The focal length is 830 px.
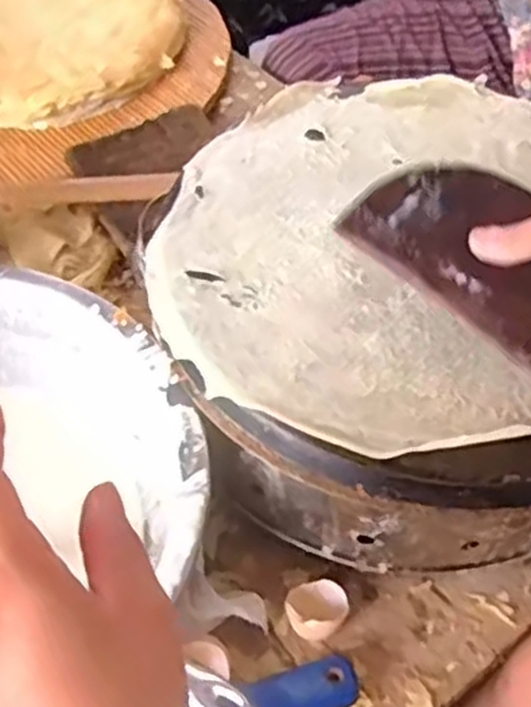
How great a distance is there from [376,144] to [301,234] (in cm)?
10.9

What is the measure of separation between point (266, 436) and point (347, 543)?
10.8cm

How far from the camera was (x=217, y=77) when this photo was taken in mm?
924

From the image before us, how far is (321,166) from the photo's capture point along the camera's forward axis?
0.621 m

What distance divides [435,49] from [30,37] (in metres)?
0.443

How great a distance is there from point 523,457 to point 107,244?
0.440 m

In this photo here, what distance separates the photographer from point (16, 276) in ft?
1.976

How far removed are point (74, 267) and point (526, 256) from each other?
0.412 metres

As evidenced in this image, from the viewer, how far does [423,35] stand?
965 mm

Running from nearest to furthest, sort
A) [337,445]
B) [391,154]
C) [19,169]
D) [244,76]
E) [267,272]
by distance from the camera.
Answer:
[337,445]
[267,272]
[391,154]
[19,169]
[244,76]

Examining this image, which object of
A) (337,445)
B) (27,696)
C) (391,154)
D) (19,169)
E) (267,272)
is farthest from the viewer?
(19,169)

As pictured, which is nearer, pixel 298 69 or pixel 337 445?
pixel 337 445

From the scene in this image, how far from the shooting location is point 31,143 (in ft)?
2.752

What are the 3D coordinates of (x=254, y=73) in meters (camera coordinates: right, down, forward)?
(-0.014, -0.307, 0.945)

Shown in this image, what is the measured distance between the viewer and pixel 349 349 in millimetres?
520

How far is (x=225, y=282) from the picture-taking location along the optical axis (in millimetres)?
549

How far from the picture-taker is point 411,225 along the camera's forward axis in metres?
0.536

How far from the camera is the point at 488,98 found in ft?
2.224

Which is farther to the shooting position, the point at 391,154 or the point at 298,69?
the point at 298,69

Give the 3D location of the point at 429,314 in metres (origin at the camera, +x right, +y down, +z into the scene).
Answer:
(0.102, -0.024, 0.533)

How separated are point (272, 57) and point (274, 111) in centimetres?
33.4

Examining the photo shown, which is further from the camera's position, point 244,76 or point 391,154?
point 244,76

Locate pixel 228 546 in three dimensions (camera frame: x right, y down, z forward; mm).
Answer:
(-27, 140, 596)
